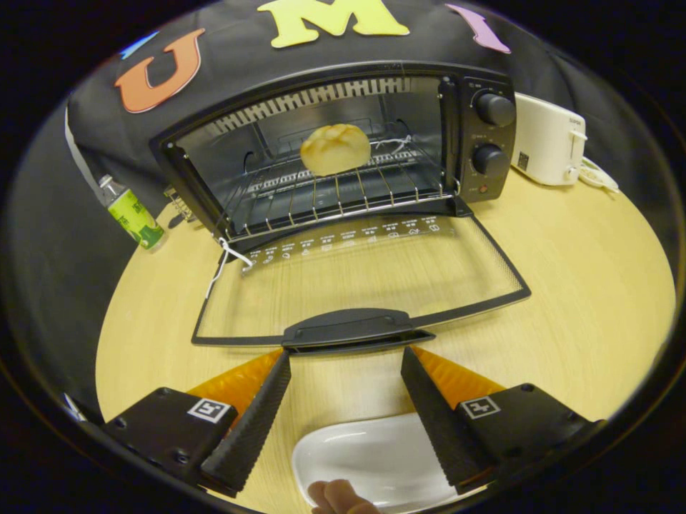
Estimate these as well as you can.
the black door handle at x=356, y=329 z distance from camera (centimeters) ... 13
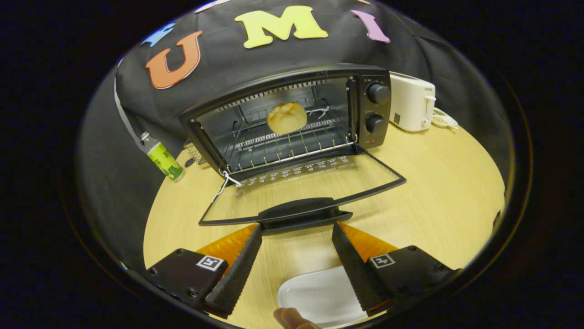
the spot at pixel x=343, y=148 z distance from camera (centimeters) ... 26
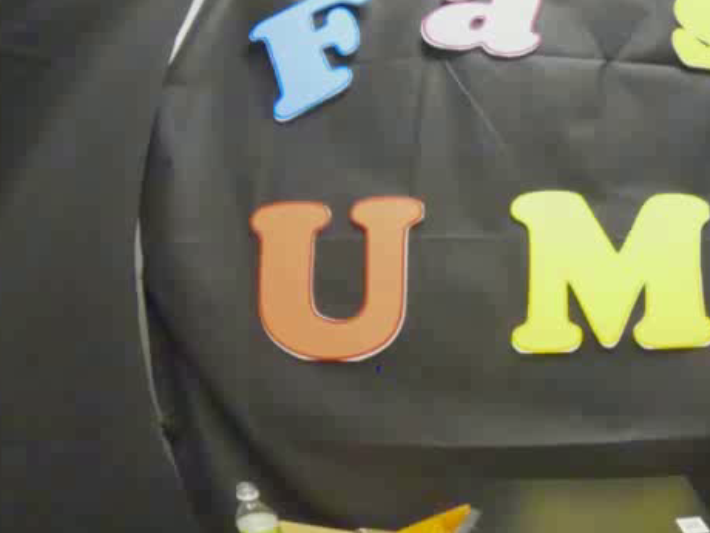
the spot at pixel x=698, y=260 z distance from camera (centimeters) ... 70
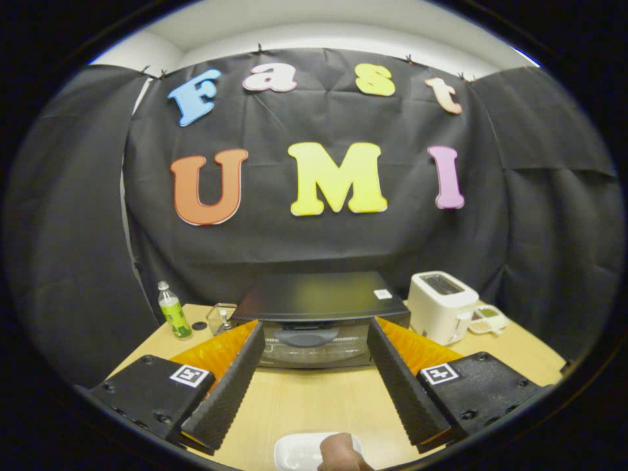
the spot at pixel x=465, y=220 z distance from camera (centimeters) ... 77
